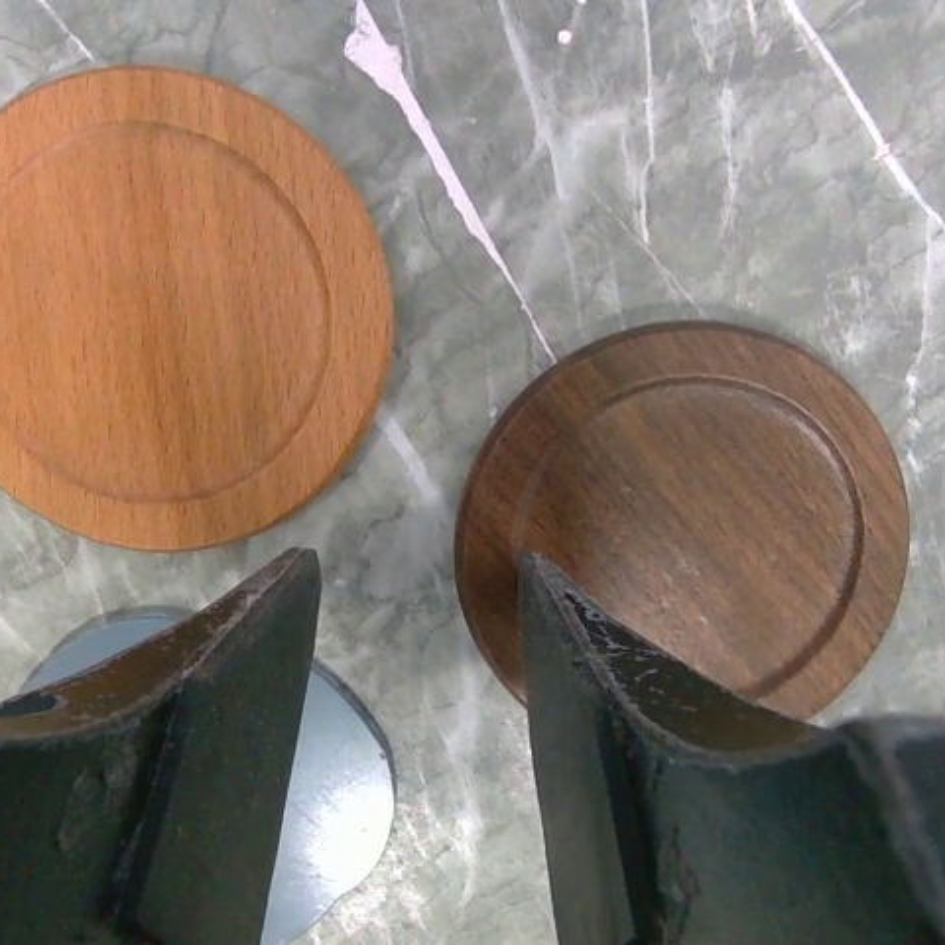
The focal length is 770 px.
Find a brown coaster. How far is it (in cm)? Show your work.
Location: (154, 296)
Opposite edges: (151, 69), (151, 548)
Size in the image = 548 - 69 = 479 px
Physical size ≈ 8.8 cm
Depth = focal length * physical size / size in the image = 770 * 8.8 / 479 = 14.1 cm
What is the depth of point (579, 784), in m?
0.088
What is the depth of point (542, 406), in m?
0.149
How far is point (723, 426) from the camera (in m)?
0.149
